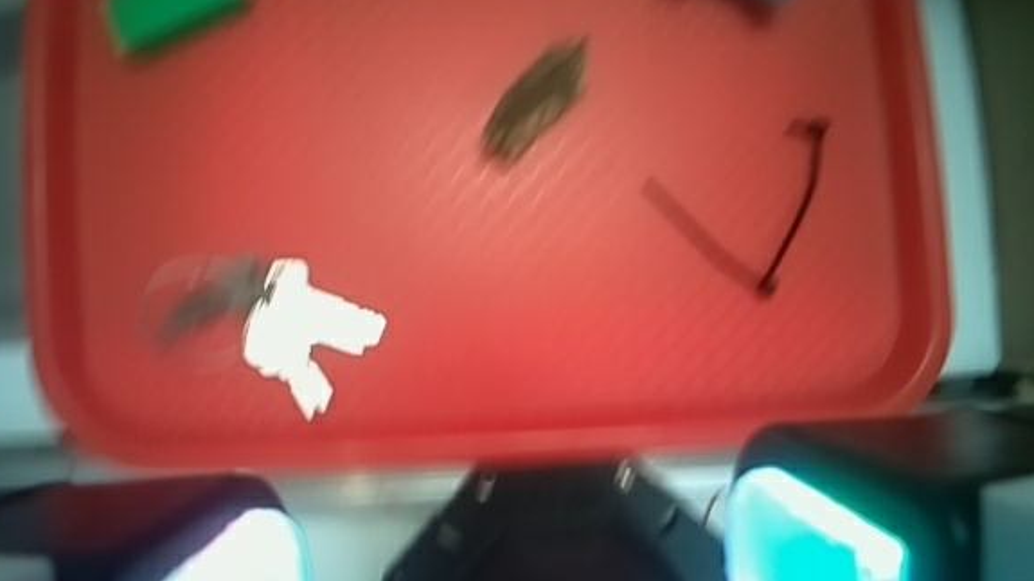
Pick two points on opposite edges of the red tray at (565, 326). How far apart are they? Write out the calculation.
Physical size ≈ 40.9 cm
Edges: (27, 165), (934, 165)
Apparent size = 934 - 27 = 907 px
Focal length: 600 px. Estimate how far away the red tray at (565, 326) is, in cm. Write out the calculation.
Depth = focal length · physical size / apparent size = 600 · 40.9 / 907 = 27.1 cm
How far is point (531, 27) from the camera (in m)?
0.272
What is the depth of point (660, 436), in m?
0.259
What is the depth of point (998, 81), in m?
0.278
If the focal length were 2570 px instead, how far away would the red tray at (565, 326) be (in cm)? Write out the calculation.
Depth = focal length · physical size / apparent size = 2570 · 40.9 / 907 = 115.9 cm
